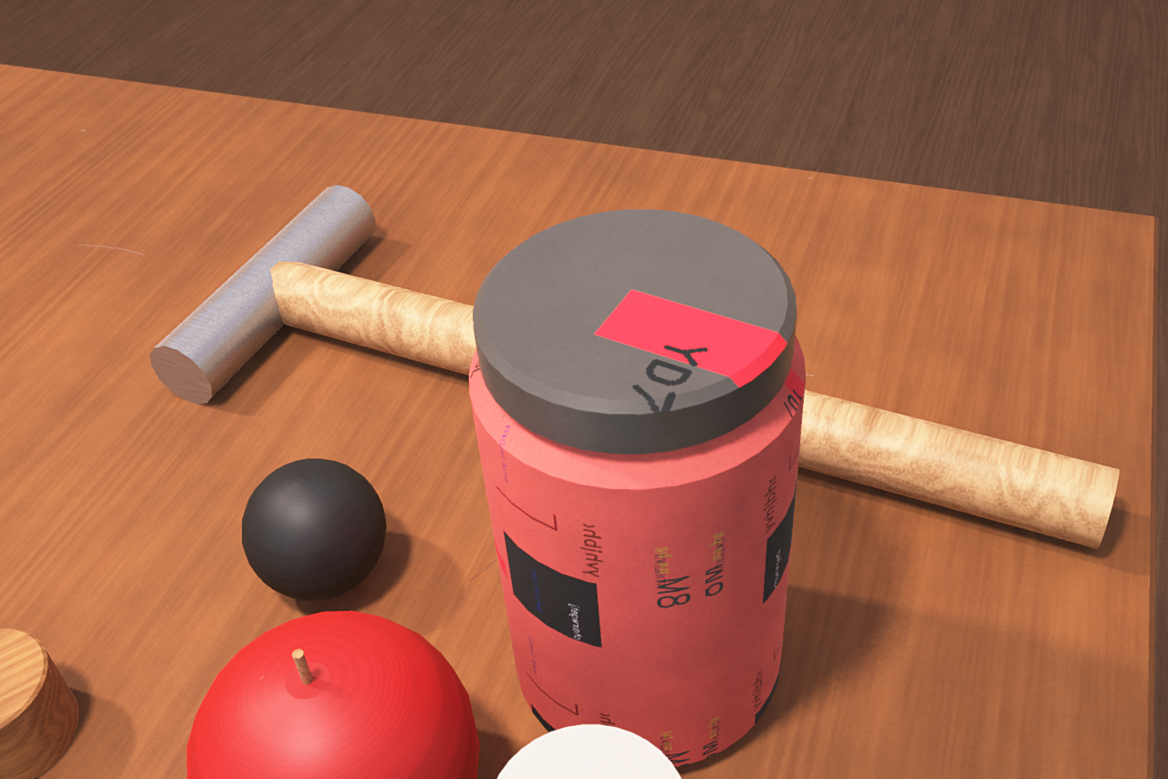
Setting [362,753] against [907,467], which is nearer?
[362,753]

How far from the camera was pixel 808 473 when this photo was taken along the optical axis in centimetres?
39.5

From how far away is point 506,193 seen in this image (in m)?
0.531

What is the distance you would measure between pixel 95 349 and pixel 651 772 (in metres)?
0.358

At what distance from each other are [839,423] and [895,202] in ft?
0.546

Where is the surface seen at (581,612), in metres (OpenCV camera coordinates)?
(-0.001, 0.051, 0.273)

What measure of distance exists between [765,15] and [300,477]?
2.322 meters

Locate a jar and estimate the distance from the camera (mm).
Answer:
(641,471), 240 mm

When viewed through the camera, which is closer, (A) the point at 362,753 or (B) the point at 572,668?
(A) the point at 362,753

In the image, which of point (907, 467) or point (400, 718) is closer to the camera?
point (400, 718)

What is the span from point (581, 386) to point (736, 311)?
0.126ft

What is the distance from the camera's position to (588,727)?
0.608ft

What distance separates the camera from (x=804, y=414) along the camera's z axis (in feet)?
1.251

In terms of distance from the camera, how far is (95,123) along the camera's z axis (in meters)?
0.600

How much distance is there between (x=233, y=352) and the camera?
43.5cm

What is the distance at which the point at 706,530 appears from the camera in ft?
0.828

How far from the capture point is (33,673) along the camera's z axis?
1.059 ft

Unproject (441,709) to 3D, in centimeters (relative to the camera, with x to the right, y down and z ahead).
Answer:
(-3.3, 7.4, 27.8)
